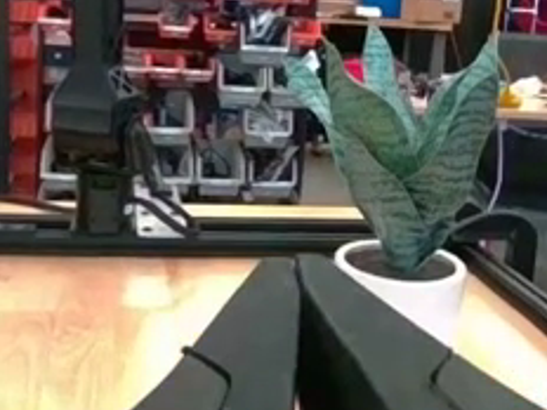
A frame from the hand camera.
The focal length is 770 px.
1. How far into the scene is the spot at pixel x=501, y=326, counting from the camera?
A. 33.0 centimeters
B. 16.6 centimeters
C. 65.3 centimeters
C.
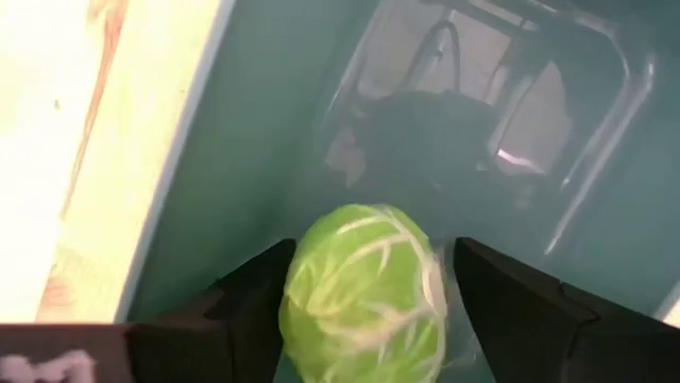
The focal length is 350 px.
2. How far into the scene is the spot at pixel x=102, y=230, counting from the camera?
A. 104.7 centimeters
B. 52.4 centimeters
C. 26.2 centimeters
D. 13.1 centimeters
D.
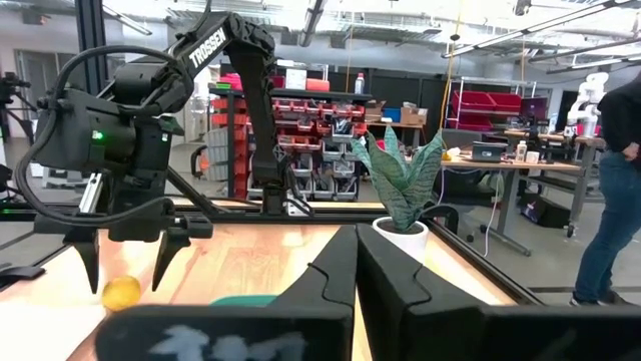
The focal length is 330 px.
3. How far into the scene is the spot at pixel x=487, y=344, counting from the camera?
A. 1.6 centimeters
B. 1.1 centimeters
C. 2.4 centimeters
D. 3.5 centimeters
D.
